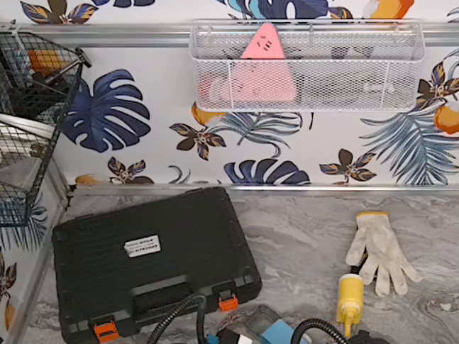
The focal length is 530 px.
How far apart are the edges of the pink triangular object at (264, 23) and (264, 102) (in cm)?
13.2
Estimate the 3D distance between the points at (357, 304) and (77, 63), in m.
0.665
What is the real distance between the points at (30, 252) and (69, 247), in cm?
16.0
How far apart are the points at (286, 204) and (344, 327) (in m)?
0.357
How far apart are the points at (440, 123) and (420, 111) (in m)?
0.064
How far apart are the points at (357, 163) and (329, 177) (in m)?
0.076
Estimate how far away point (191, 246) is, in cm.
104.4
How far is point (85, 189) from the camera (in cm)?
128.7
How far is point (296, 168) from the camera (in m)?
1.247
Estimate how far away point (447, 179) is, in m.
1.277
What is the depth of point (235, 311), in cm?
102.1
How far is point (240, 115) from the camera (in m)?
1.131
